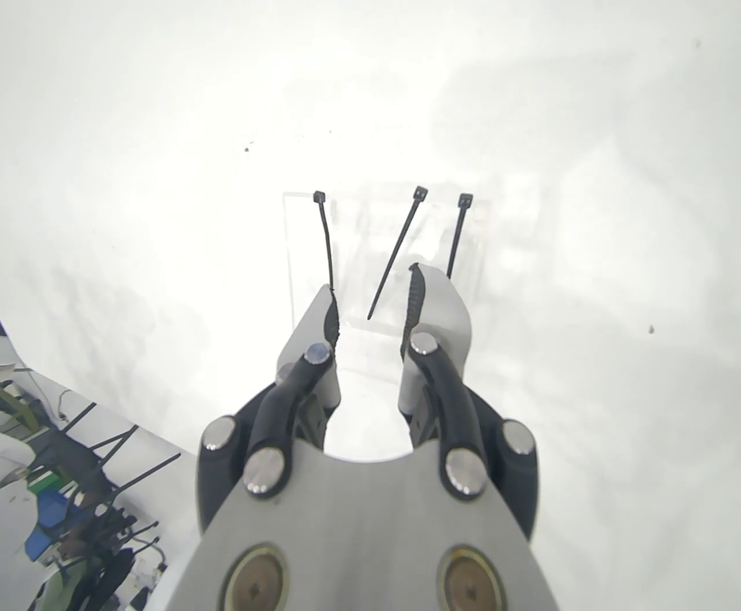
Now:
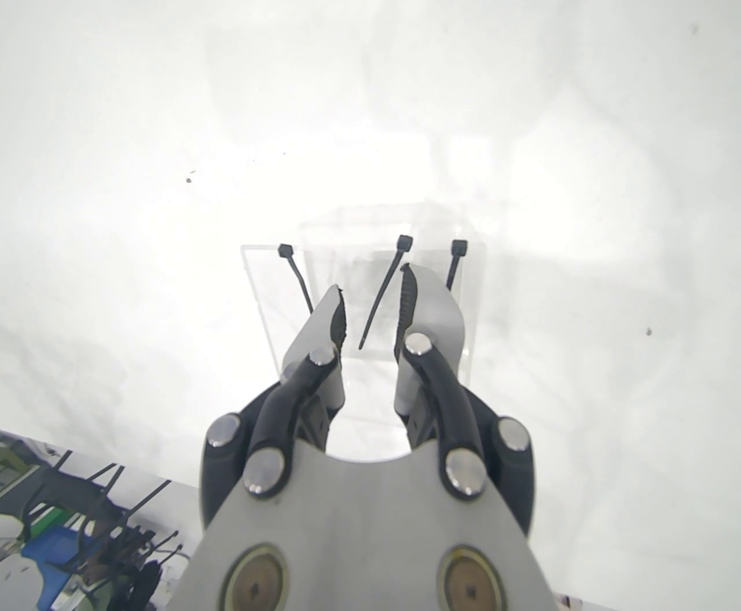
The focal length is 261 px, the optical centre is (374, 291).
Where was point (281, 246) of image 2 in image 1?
[316, 193]
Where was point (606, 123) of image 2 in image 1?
[617, 120]
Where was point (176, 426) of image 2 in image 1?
[188, 383]
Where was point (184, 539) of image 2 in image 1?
[162, 532]
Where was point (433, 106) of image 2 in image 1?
[464, 96]
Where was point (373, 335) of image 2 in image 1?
[381, 308]
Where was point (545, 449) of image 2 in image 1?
[540, 452]
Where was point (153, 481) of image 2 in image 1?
[146, 464]
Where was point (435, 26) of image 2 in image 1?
[472, 30]
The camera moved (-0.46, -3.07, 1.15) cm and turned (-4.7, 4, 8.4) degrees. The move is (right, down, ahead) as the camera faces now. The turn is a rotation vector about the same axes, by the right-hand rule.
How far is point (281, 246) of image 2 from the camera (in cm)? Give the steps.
Match in image 1: (316, 193)
Lens distortion: small
With the camera's turn undone = (316, 193) rotated by (4.7, -4, -8.4) degrees = (278, 177)
Shift in y = 177 − 246 = -69 px
Pixels from centre = 177 − 291 = -114 px
Depth = (focal length × move down − pixels from centre × move ahead) ÷ shift = (261 × (-3.07) − (-114) × 1.15) ÷ (-69) = (-801.27 − (-131.1)) ÷ (-69) = -670.17 ÷ (-69) = 9.7 cm
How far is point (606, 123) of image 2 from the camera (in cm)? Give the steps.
Match in image 1: (617, 120)
Lens distortion: small
With the camera's turn undone = (617, 120) rotated by (4.7, -4, -8.4) degrees = (570, 66)
Shift in y = 66 − 123 = -57 px
Pixels from centre = 66 − 291 = -225 px
Depth = (focal length × move down − pixels from centre × move ahead) ÷ shift = (261 × (-3.07) − (-225) × 1.15) ÷ (-57) = (-801.27 − (-258.75)) ÷ (-57) = -542.52 ÷ (-57) = 9.5 cm
